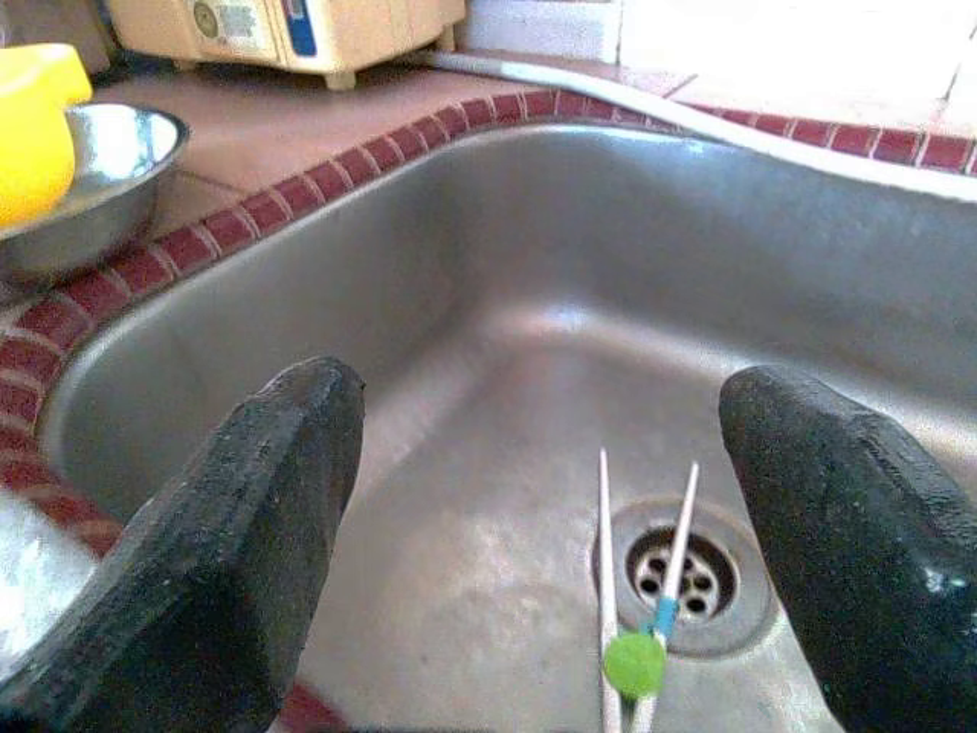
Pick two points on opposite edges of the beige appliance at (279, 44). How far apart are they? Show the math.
True size: about 22.8 cm
Edges: (121, 44), (452, 44)
Apparent size = 452 - 121 = 331 px
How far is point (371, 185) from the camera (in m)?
0.300
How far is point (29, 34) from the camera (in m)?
0.378
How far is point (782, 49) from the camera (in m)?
0.345
